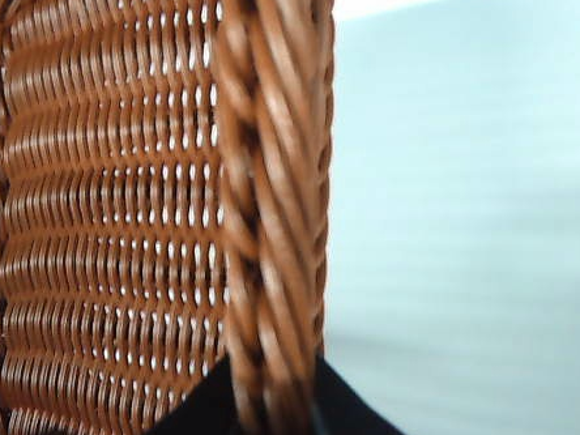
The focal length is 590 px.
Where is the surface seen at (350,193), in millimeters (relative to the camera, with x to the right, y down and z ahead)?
(34, -13, 331)

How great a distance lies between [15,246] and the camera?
23.0 cm

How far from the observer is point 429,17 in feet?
1.140

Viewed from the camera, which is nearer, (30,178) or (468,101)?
(30,178)

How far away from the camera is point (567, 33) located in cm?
30.2

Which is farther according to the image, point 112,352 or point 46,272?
point 46,272

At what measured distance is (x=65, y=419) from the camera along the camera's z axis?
20.6 cm

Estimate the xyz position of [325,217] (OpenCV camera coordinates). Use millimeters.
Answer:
(6, 0, 102)

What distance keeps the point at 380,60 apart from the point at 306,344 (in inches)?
11.26

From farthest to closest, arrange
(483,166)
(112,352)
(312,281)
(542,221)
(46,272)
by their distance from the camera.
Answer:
(483,166)
(542,221)
(46,272)
(112,352)
(312,281)

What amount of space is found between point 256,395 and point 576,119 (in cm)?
24.7

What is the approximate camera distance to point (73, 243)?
0.208m

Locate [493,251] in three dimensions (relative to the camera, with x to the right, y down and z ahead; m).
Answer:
(0.096, 0.016, 0.282)

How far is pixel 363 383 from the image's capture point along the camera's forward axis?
29.0 centimetres

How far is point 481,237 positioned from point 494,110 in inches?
2.68

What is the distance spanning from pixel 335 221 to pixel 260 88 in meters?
0.240

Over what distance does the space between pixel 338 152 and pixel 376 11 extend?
9.5cm

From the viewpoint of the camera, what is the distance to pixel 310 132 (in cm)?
9.3

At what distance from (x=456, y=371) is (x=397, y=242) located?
0.071m

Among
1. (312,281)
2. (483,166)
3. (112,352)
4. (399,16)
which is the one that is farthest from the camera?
(399,16)

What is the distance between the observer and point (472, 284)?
281 mm

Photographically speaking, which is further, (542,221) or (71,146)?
(542,221)

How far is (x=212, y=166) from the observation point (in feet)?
0.568
